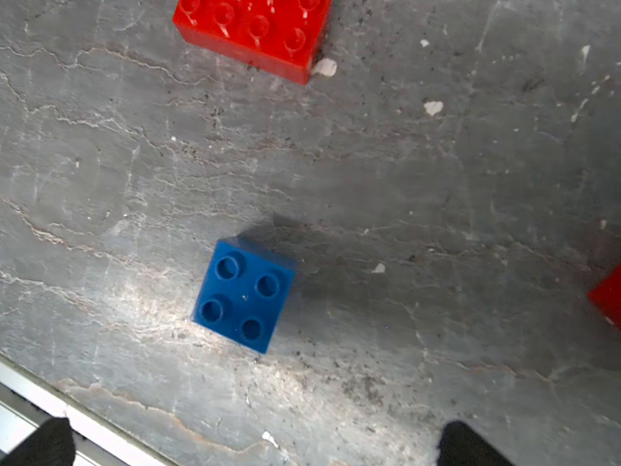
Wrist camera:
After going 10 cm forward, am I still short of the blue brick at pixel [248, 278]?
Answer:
no
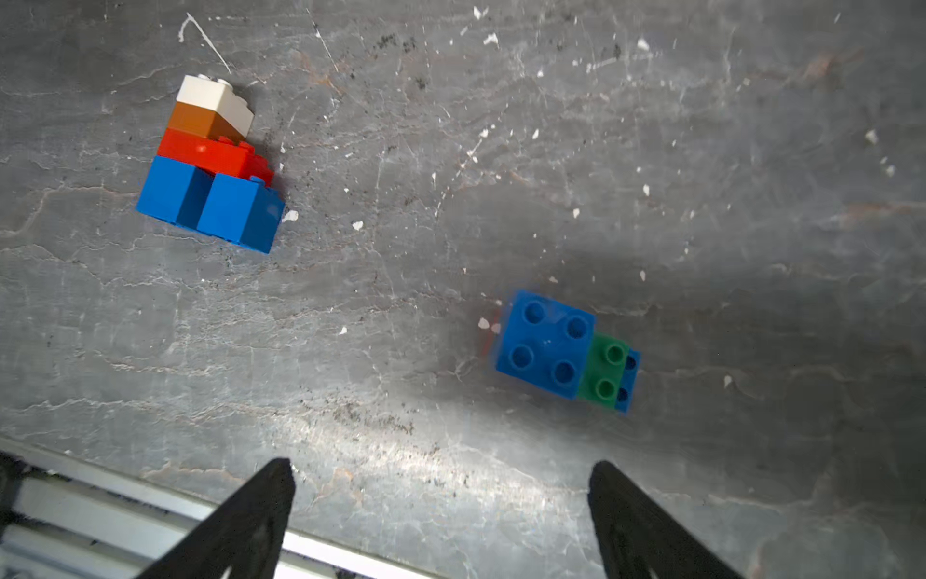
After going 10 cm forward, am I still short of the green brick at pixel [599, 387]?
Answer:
no
